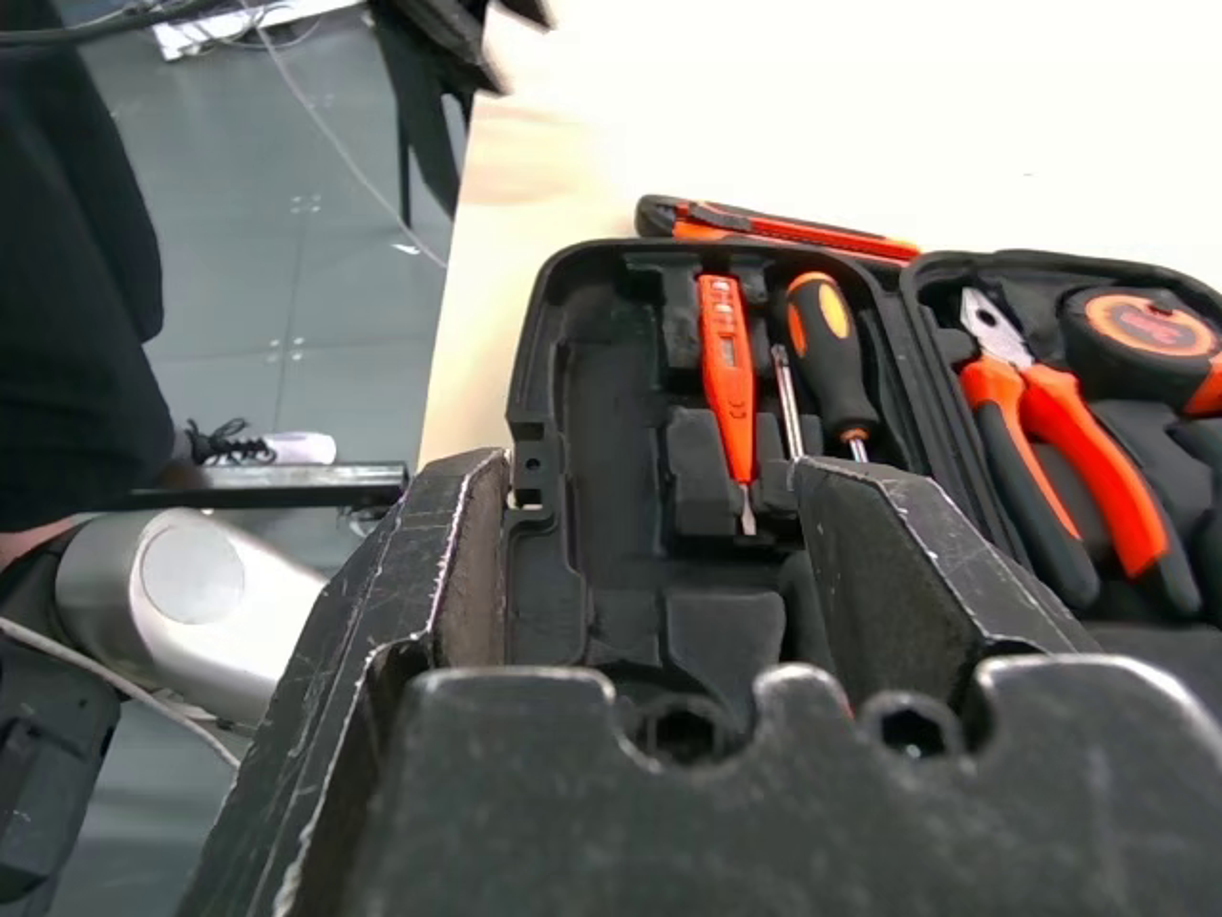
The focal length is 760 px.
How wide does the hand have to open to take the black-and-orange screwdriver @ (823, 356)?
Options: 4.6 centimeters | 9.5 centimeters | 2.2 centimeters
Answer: 2.2 centimeters
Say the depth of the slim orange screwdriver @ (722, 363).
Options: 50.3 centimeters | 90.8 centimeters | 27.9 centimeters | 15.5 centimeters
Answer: 27.9 centimeters
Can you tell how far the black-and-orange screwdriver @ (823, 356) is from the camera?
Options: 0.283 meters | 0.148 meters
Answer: 0.283 meters
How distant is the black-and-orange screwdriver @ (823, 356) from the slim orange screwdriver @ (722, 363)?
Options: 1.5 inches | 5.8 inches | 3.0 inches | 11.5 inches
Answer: 1.5 inches
